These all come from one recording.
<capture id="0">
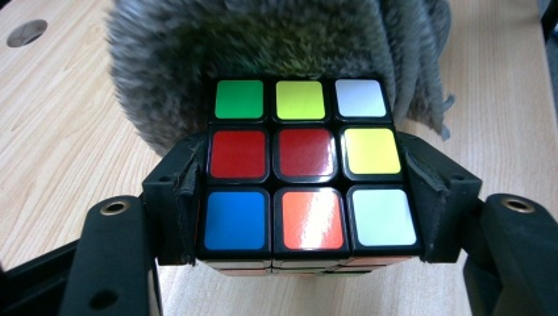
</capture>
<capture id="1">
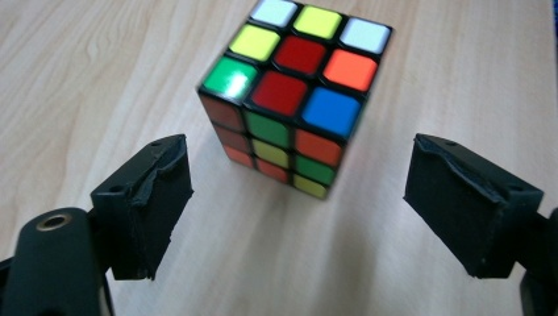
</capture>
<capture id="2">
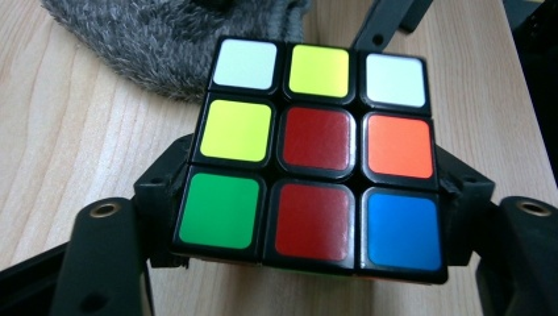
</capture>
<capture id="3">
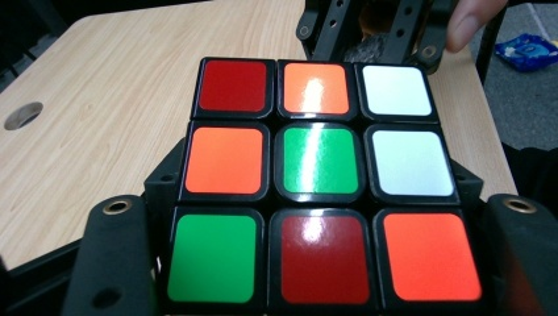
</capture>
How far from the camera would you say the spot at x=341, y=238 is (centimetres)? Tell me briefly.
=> Somewhere near 6.6 centimetres.
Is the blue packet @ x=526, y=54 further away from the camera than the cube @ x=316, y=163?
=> yes
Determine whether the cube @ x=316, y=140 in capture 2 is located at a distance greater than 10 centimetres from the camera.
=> no
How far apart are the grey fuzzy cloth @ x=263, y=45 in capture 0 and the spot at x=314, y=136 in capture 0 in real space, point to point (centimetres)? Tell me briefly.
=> Somewhere around 3.2 centimetres.
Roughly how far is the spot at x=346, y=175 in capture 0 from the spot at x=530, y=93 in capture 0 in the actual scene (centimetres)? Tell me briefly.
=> roughly 19.7 centimetres
